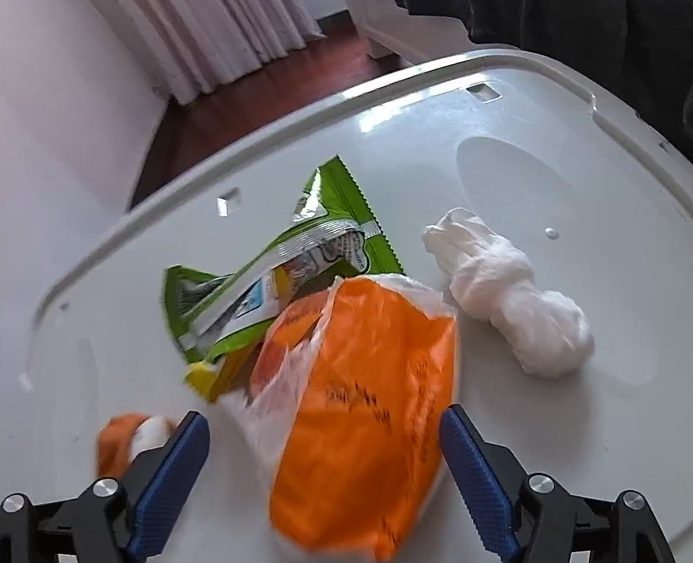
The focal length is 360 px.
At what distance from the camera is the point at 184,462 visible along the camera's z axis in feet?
0.273

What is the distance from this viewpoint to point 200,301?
17.1 cm

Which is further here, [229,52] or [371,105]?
[229,52]

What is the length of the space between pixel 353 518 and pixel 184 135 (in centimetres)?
166.1

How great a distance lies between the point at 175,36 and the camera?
1285 mm

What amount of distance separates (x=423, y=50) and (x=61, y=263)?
100.0cm

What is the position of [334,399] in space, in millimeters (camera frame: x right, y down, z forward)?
(-4, 38, 111)

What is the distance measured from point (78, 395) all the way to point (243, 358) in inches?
7.64

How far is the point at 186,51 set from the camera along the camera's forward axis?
1361mm

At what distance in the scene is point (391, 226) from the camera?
0.202 meters

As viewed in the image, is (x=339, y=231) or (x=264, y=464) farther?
(x=339, y=231)

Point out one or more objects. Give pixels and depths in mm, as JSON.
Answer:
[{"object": "white lid", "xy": [582, 198], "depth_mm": 170}]

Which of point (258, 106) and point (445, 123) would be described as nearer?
point (445, 123)

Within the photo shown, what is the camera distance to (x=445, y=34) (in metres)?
0.567

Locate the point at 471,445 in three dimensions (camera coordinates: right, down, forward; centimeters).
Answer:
(3.5, 4.3, 8.5)

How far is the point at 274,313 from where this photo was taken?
0.142 m

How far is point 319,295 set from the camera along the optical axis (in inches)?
5.53

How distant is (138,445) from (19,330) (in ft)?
2.010
